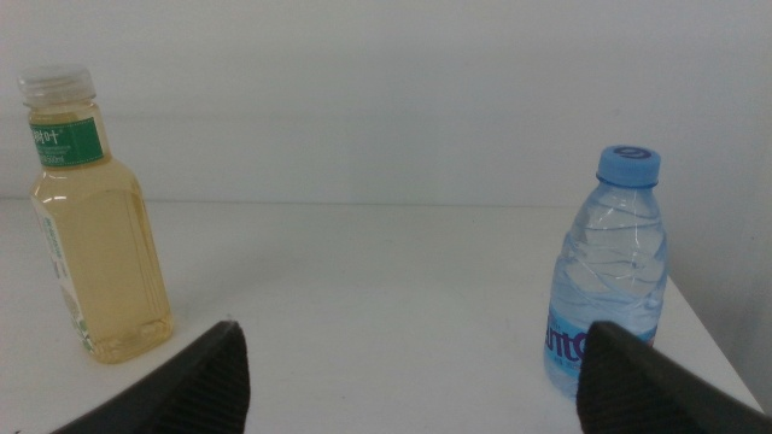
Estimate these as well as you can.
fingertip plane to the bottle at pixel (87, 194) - 8.8 in
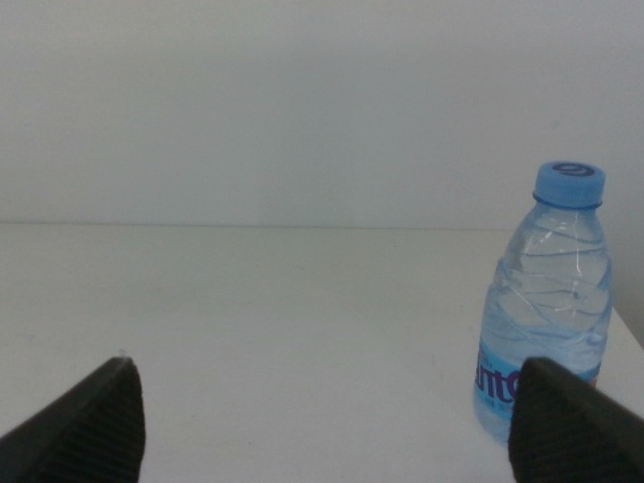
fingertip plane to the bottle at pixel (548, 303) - 6.9 in
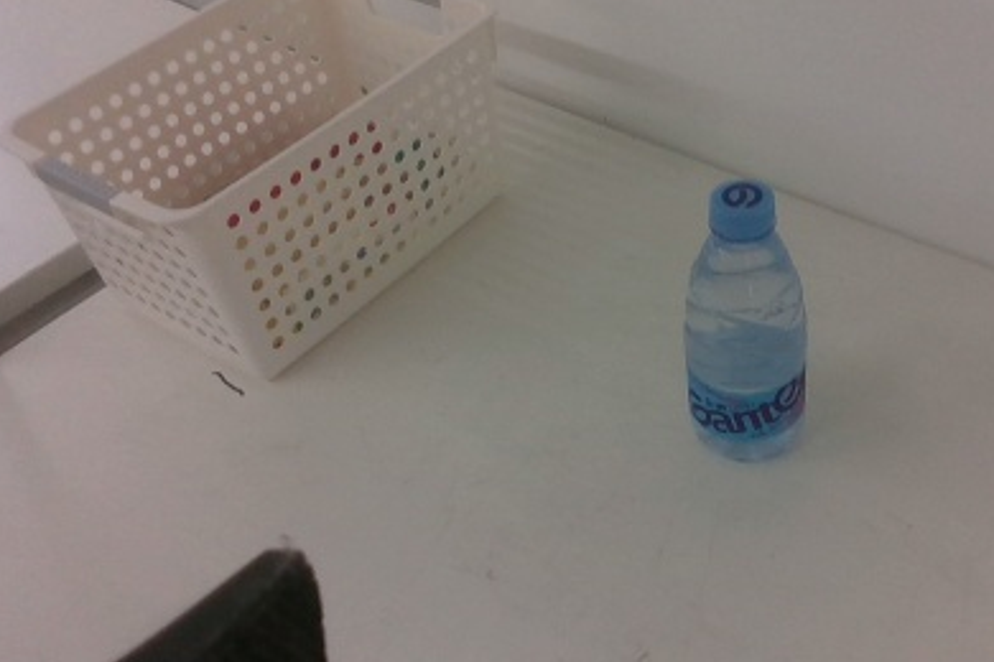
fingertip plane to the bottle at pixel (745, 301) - 16.7 in
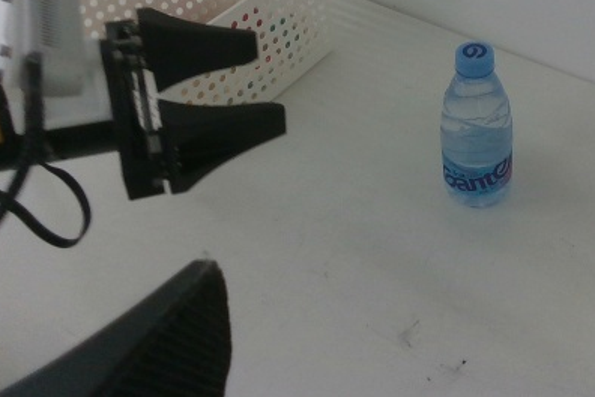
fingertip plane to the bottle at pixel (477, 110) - 16.7 in
